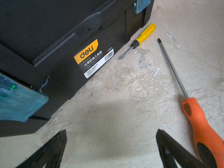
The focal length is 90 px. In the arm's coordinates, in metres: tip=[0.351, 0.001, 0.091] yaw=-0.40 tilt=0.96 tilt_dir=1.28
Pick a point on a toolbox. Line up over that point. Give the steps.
Toolbox: at (66, 43)
Going straight down, the gripper lands at: (119, 135)
Offset right in the image ≈ -0.053 m
Offset up in the image ≈ 0.096 m
Image right, in the arm's axes = (cos(yaw), sin(yaw)) = (cos(-0.40), sin(-0.40)) = (0.921, -0.389)
Image up, in the arm's axes = (-sin(yaw), cos(yaw)) = (0.389, 0.921)
Move = offset right × image right + offset up × image up = -0.053 × (0.921, -0.389) + 0.096 × (0.389, 0.921) = (-0.011, 0.109) m
New position = tip + move = (0.351, 0.001) + (-0.011, 0.109) = (0.340, 0.110) m
Distance to move = √((-0.011)² + 0.109²) = 0.110 m
Lined up before moving (within 0.02 m)? 0.110 ≥ 0.02, so no
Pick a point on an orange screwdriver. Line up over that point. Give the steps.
Orange screwdriver: at (201, 131)
Going straight down, the gripper lands at: (119, 135)
Offset right in the image ≈ 0.117 m
Offset up in the image ≈ 0.005 m
Image right, in the arm's axes = (cos(yaw), sin(yaw)) = (cos(-0.40), sin(-0.40)) = (0.921, -0.389)
Image up, in the arm's axes = (-sin(yaw), cos(yaw)) = (0.389, 0.921)
Move = offset right × image right + offset up × image up = 0.117 × (0.921, -0.389) + 0.005 × (0.389, 0.921) = (0.110, -0.041) m
New position = tip + move = (0.351, 0.001) + (0.110, -0.041) = (0.461, -0.040) m
Distance to move = √(0.110² + (-0.041)²) = 0.117 m
Lined up before moving (within 0.02 m)? 0.117 ≥ 0.02, so no
